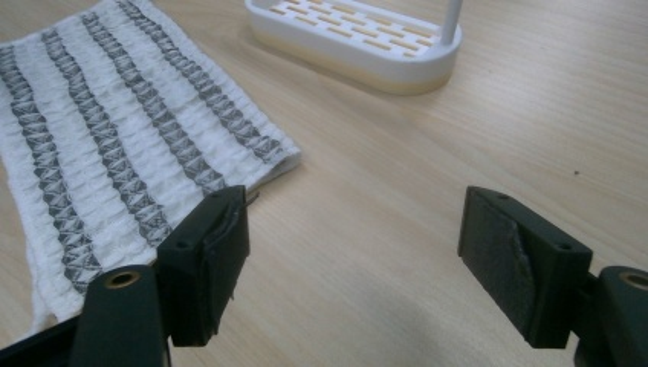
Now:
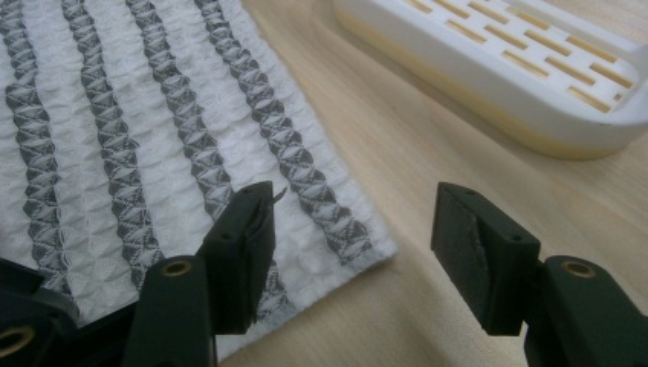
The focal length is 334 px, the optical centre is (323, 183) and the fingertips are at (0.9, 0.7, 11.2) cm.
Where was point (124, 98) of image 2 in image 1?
[104, 100]
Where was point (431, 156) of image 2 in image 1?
[324, 106]
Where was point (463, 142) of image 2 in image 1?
[345, 96]
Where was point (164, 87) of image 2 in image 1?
[134, 90]
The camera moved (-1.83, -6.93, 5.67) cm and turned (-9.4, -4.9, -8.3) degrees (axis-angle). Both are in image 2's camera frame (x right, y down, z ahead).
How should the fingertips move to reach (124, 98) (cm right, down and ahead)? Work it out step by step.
In image 1: (104, 100)
Lens distortion: small
Corrected for the turn = (104, 100) rotated by (9.4, 4.9, 8.3) degrees = (149, 15)
Shift in y = 15 - 98 = -83 px
Pixels from centre = 15 - 183 = -168 px
Depth = (focal length * move down - pixels from centre * move ahead) / shift = (334 * (-6.93) - (-168) * 5.67) / (-83) = (-2314.62 - (-952.56)) / (-83) = -1362.06 / (-83) = 16.4 cm
Right of the camera = (x - centre x) * depth / focal length = (124 - 323) * 16.4 / 334 = -9.8 cm
Down from the camera = (y - centre y) * depth / focal length = (98 - 183) * 16.4 / 334 = -4.2 cm
Offset = (right, down, depth) - fingertips = (-9.8, -4.2, 16.4) - (0.9, 0.7, 11.2) = (-10.7, -4.9, 5.2) cm
Would the fingertips close on that exact spot? no
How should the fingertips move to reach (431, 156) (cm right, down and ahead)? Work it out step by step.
In image 1: (324, 106)
Lens distortion: small
Corrected for the turn = (324, 106) rotated by (9.4, 4.9, 8.3) degrees = (369, 48)
Shift in y = 48 - 156 = -108 px
Pixels from centre = 48 - 183 = -135 px
Depth = (focal length * move down - pixels from centre * move ahead) / shift = (334 * (-6.93) - (-135) * 5.67) / (-108) = (-2314.62 - (-765.45)) / (-108) = -1549.17 / (-108) = 14.3 cm
Right of the camera = (x - centre x) * depth / focal length = (431 - 323) * 14.3 / 334 = 4.6 cm
Down from the camera = (y - centre y) * depth / focal length = (156 - 183) * 14.3 / 334 = -1.2 cm
Offset = (right, down, depth) - fingertips = (4.6, -1.2, 14.3) - (0.9, 0.7, 11.2) = (3.7, -1.9, 3.1) cm
Would the fingertips close on that exact spot? no
